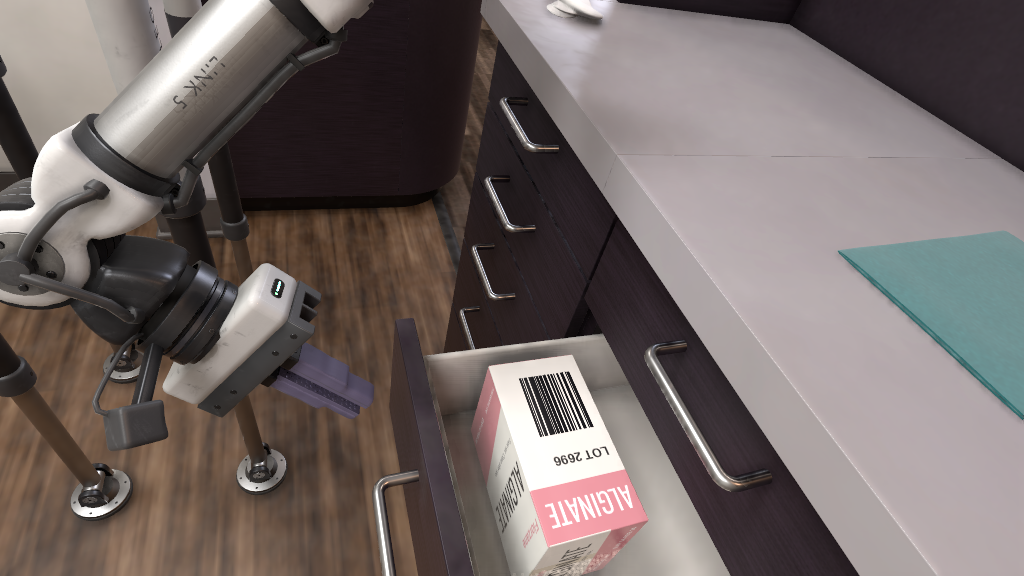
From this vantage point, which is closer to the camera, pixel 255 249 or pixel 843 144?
pixel 843 144

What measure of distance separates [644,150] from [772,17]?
0.602 m

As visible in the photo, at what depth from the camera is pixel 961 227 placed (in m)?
0.472

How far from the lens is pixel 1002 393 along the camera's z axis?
318 mm

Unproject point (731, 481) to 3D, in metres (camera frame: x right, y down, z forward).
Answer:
(0.139, 0.123, 0.335)

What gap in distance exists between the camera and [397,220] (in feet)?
5.850

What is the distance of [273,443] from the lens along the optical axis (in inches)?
45.92

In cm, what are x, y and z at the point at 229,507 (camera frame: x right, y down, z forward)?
(-56.7, 44.0, 105.8)

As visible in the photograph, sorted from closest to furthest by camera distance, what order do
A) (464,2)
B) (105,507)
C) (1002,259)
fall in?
(1002,259)
(105,507)
(464,2)

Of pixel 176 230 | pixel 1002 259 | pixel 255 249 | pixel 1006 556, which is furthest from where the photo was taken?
pixel 255 249

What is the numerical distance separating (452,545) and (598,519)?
121mm

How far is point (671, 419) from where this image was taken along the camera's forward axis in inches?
17.30

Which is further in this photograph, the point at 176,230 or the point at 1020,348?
the point at 176,230

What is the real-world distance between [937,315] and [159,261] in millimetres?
517

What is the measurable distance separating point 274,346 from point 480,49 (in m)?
2.943

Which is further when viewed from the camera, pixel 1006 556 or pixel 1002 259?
pixel 1002 259

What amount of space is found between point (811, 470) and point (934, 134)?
0.566 m

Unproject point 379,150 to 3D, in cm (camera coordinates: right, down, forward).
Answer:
(-40.1, -41.6, 159.5)

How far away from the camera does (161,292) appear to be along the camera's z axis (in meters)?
0.322

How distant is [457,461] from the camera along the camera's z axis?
0.557 meters

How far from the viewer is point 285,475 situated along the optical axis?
3.642 feet

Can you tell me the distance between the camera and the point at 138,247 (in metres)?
0.339

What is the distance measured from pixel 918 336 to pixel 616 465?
241mm
